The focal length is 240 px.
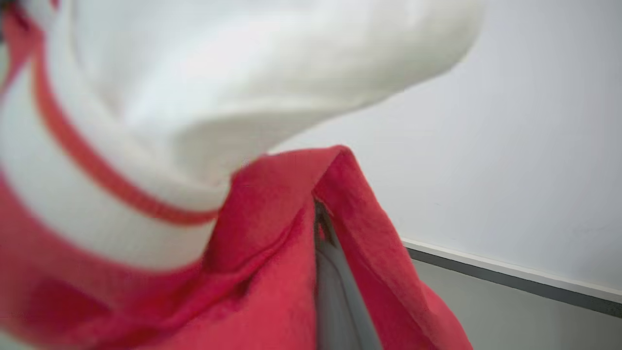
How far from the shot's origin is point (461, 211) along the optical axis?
587mm

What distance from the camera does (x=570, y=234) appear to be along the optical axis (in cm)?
46.6

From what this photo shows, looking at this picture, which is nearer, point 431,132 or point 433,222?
point 431,132

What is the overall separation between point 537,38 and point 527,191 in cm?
29.0

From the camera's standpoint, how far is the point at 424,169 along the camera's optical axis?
23.16 inches

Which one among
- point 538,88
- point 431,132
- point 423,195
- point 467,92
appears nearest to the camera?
point 538,88

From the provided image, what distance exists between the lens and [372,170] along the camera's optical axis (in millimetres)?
680

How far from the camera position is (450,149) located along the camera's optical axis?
52.8 centimetres

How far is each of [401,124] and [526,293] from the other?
19.89 inches

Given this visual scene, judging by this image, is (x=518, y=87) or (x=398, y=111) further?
(x=398, y=111)

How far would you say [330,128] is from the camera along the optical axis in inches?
27.07

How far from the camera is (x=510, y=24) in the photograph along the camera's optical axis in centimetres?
36.8

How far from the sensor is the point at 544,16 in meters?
0.338

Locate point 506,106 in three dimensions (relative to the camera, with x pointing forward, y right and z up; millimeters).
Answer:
(429, 374, 166)

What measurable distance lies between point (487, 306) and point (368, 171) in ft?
1.451

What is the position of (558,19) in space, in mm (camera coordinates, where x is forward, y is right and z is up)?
(330, 388, 271)

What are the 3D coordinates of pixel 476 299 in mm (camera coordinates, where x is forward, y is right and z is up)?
(560, 411, -257)

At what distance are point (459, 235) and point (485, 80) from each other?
38.5cm

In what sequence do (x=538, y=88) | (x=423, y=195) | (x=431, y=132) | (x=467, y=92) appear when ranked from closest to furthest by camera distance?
(x=538, y=88), (x=467, y=92), (x=431, y=132), (x=423, y=195)

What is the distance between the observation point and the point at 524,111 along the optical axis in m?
0.415

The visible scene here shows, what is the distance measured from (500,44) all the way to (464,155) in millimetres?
217

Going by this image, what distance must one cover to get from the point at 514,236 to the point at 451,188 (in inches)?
7.14

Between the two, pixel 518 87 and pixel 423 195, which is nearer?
pixel 518 87
